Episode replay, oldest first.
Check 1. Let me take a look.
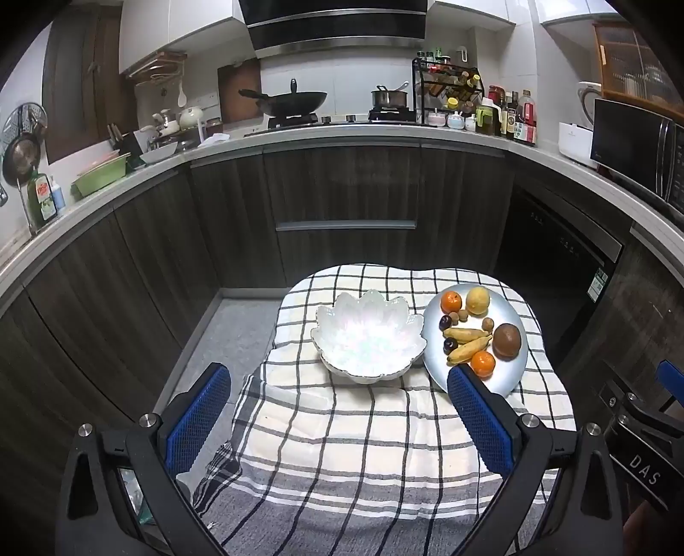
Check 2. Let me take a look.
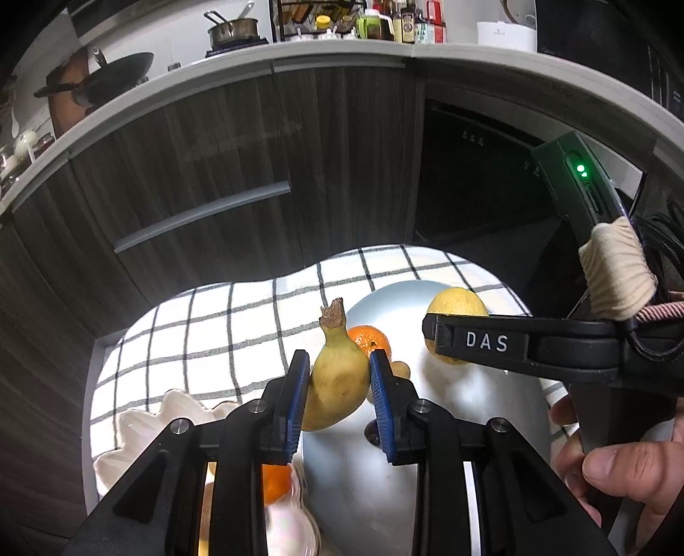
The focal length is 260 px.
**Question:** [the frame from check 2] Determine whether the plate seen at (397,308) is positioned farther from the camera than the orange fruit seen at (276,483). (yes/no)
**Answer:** yes

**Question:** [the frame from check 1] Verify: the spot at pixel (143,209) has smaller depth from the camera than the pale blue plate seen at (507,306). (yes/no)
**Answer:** no

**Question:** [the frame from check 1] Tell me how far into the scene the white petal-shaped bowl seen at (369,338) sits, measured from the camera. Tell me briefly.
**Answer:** It's 19.3 inches away.

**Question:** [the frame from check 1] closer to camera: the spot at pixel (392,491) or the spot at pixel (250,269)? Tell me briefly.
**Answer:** It's the spot at pixel (392,491).

